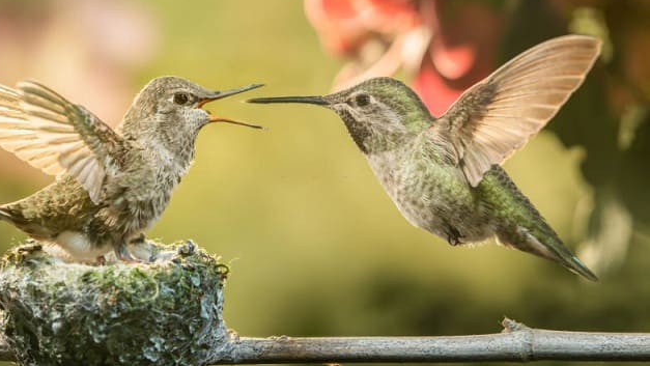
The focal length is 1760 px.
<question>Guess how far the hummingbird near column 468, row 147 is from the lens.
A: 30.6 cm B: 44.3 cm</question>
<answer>B: 44.3 cm</answer>
